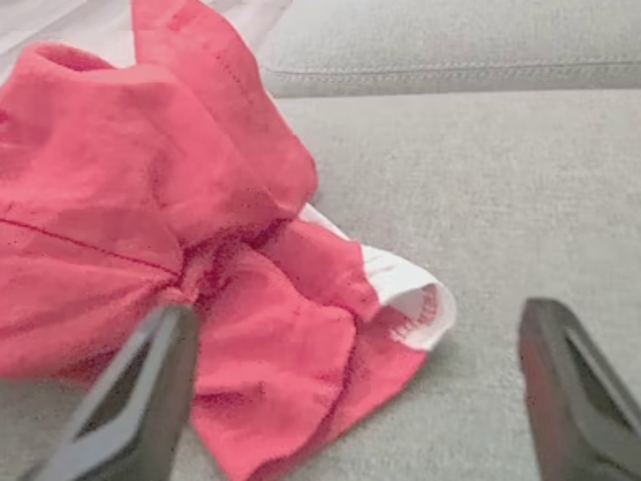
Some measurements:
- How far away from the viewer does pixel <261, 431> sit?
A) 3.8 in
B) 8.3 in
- B
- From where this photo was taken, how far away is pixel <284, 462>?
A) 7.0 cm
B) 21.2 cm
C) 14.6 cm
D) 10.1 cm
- B
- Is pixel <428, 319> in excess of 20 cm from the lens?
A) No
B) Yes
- B
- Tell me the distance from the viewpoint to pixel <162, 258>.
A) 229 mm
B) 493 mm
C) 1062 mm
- A
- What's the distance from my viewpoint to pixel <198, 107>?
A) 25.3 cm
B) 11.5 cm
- A
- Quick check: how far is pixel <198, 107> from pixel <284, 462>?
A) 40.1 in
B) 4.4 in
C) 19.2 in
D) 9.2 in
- B
